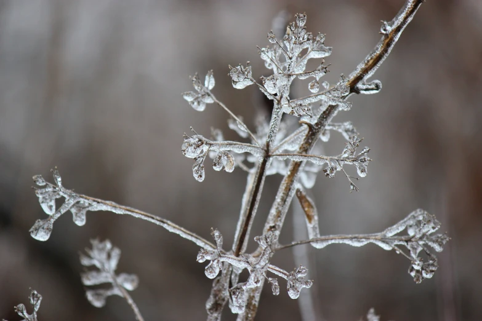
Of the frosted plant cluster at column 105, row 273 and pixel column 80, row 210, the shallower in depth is pixel column 80, row 210.
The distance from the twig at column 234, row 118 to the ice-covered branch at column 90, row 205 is 5.5 cm.
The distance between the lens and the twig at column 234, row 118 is 14.0 cm.
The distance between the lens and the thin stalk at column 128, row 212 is 14.1 cm.
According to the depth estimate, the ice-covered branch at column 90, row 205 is 14.4 cm from the camera.
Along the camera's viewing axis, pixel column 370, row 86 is 13.8 cm out.
